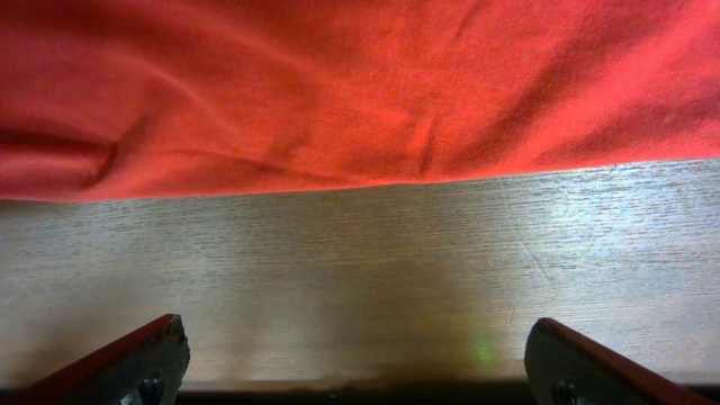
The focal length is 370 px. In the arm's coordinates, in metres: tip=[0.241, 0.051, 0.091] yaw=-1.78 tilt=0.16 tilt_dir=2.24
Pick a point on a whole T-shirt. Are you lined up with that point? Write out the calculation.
Whole T-shirt: pixel (176, 97)
Where the gripper would land: (379, 165)
Offset right in the picture ~ -0.097 m
Offset up in the picture ~ 0.032 m
Picture right, in the arm's axes = (cos(yaw), sin(yaw)) = (cos(-1.78), sin(-1.78)) = (-0.208, -0.978)
Picture up, in the arm's axes = (-sin(yaw), cos(yaw)) = (0.978, -0.208)
Move = offset right * picture right + offset up * picture up = -0.097 * (-0.208, -0.978) + 0.032 * (0.978, -0.208) = (0.051, 0.088) m
Goal = tip + move = (0.241, 0.051) + (0.051, 0.088) = (0.292, 0.139) m
Distance to move = sqrt(0.051**2 + 0.088**2) = 0.102 m
Lined up (within 0.02 m)? 0.102 >= 0.02, so no
